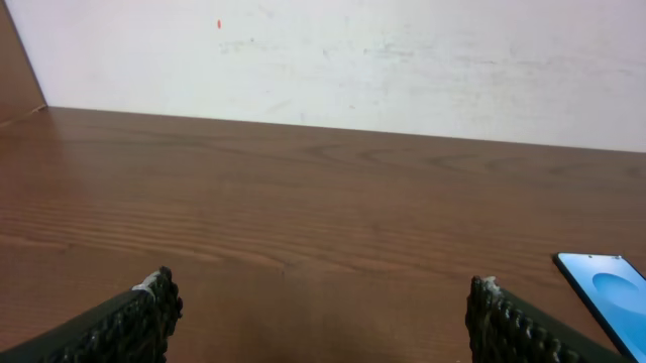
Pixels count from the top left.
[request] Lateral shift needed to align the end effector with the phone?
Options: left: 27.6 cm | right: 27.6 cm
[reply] right: 27.6 cm
